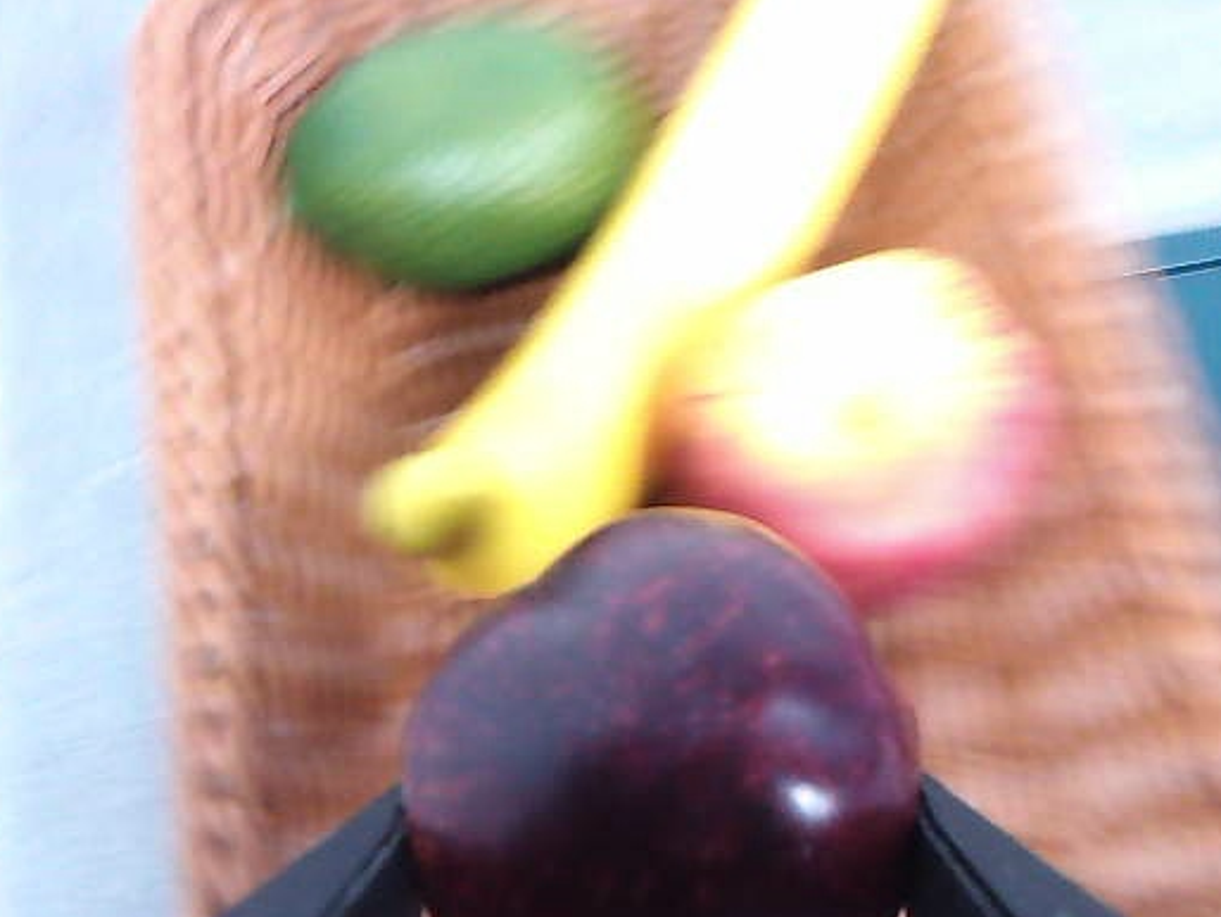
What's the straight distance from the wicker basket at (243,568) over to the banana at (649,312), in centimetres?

9.5 cm

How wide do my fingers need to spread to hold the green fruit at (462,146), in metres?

0.063 m

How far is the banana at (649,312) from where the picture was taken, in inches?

8.8 in

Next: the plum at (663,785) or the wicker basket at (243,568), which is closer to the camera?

the plum

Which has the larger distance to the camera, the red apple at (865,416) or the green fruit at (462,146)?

the green fruit

